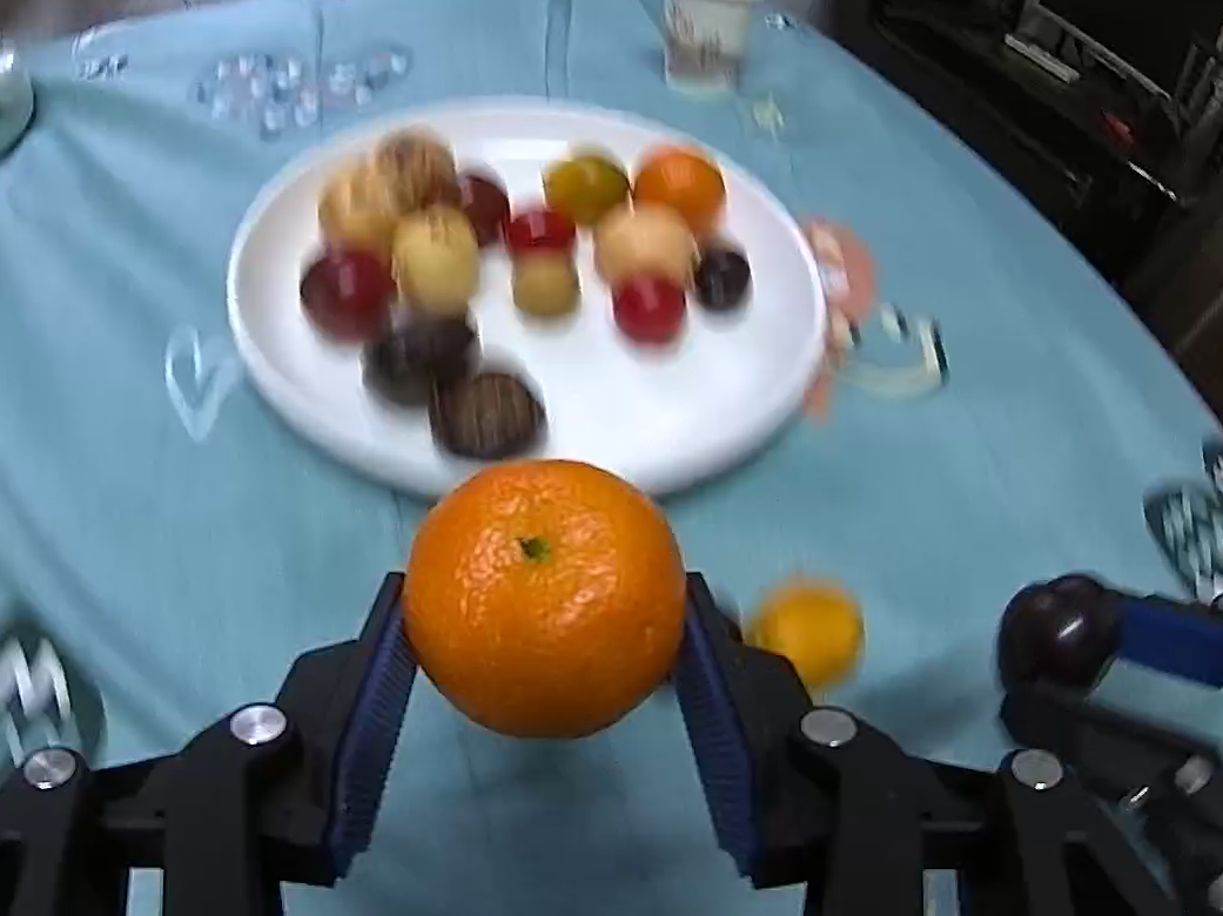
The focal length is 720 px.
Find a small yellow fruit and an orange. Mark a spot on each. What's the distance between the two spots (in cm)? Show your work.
Small yellow fruit: pixel (805, 621), depth ≈ 19.7 cm
Orange: pixel (543, 579), depth ≈ 9.7 cm
Gap in the image plane ≈ 8.8 cm
Depth gap = 19.7 - 9.7 = 10.0 cm
Total distance = √(gap in the image plane² + depth gap²) = √(8.8² + 10.0²) = 13.3 cm
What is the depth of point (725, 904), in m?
0.168
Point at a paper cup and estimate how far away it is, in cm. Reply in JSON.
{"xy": [706, 6], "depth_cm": 41.7}
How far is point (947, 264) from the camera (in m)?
0.357
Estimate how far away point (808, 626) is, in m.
0.196
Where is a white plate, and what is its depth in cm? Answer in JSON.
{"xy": [667, 419], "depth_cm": 27.7}
